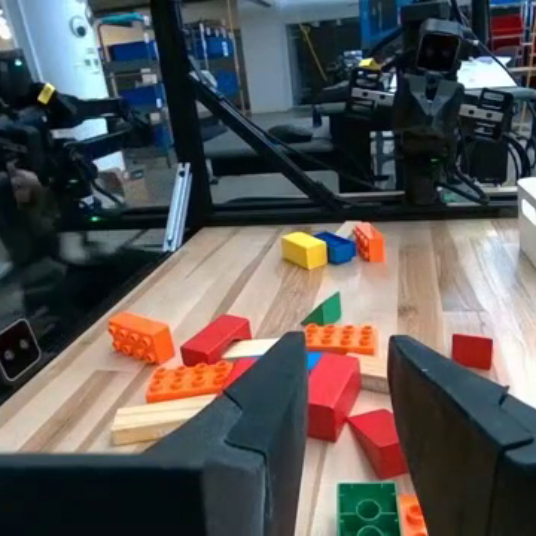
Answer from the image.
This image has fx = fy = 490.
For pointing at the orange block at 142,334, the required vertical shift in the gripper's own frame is down.
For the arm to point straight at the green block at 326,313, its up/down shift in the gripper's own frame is 5.6 in down.
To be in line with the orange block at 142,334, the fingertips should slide 6.2 in left.
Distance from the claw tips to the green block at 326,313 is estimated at 13.8 in.
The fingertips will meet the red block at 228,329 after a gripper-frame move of 3.1 in left, 5.5 in down and 11.0 in forward.
